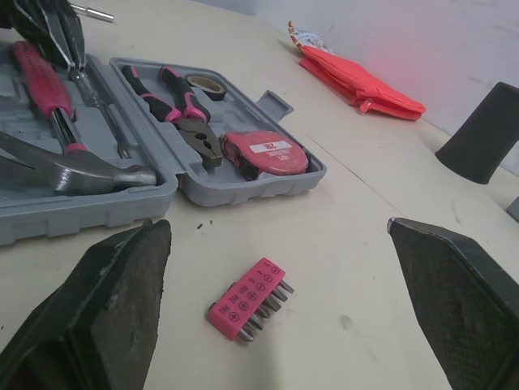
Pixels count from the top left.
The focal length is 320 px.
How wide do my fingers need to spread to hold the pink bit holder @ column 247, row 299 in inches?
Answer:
Roughly 1.0in
